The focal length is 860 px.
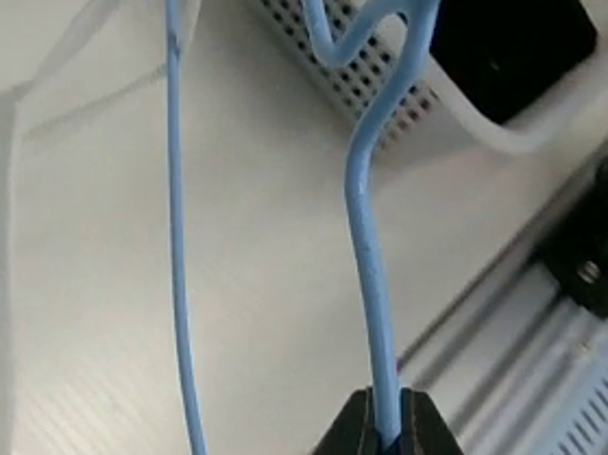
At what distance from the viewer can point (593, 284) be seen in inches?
21.73

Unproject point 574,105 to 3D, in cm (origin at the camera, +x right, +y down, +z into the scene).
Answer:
(14.6, -6.6, 45.4)

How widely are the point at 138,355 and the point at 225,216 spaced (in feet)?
0.30

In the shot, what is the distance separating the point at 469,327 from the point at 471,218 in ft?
0.25

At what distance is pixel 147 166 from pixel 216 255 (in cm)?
5.6

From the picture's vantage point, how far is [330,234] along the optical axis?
0.48 m

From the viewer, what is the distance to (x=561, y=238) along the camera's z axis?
557mm

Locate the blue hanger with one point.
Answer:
(362, 203)

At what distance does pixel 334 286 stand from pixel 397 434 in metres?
0.34

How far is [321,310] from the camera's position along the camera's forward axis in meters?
0.45

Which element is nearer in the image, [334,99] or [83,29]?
[83,29]

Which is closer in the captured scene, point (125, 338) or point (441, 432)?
point (441, 432)

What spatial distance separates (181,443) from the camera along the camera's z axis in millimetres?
383

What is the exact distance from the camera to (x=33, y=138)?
1.366ft

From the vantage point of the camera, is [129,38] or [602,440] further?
[602,440]

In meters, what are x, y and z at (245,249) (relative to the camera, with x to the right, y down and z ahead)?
(-0.029, 0.012, 0.444)

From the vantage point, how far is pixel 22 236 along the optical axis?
1.288 ft

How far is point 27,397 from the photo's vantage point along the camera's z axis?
362mm
